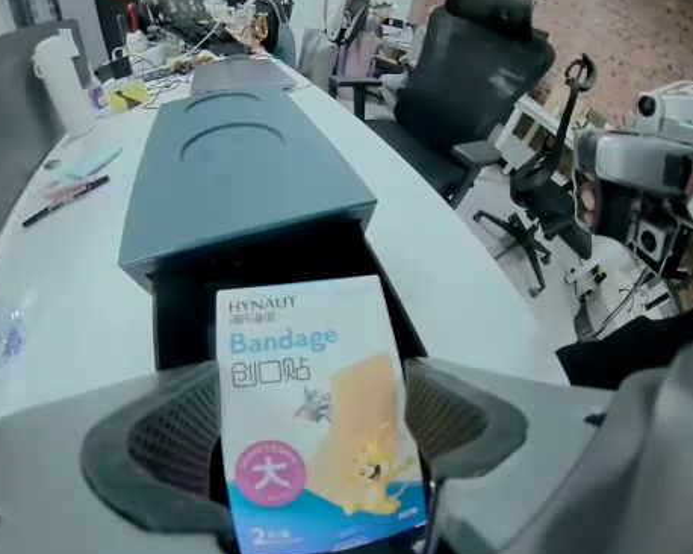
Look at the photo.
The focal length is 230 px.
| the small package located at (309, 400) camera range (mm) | 85 |
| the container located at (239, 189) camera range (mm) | 118 |
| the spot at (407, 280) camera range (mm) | 190 |
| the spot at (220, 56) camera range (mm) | 495 |
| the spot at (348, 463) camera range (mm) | 78 |
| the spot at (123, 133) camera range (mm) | 230 |
